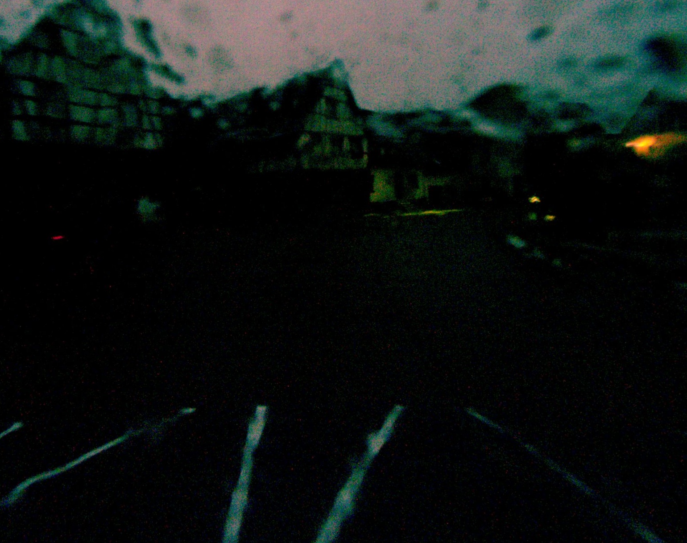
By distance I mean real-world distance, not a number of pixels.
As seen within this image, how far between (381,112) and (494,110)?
45.1 feet

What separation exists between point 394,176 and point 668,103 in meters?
16.9

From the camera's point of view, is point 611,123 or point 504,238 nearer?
point 504,238

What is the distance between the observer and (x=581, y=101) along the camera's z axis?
49.6 m

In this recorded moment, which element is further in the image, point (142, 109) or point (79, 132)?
point (142, 109)

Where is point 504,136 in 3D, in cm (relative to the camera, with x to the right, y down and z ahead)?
(1632, -1401, 4432)

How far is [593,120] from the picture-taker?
146ft

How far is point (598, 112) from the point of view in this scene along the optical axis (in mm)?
48593

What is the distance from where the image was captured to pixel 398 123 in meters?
38.6

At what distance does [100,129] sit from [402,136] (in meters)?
26.4

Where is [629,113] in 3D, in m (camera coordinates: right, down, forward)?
(14.36, -8.23, 23.02)

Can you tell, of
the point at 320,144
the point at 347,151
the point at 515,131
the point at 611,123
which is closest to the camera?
the point at 320,144

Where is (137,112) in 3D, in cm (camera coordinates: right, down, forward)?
(-924, -707, 1621)

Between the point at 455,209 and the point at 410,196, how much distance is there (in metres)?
4.27

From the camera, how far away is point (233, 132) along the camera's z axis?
24968mm

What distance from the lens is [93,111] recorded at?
1460 centimetres

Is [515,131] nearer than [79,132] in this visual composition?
No

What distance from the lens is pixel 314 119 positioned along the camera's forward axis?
2178 centimetres

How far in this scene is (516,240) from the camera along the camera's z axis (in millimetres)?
14894

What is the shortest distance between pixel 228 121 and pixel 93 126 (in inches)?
508

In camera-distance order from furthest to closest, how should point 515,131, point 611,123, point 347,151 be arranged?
point 611,123
point 515,131
point 347,151

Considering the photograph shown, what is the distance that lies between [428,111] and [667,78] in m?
29.7

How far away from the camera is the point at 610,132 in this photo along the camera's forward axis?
147 feet
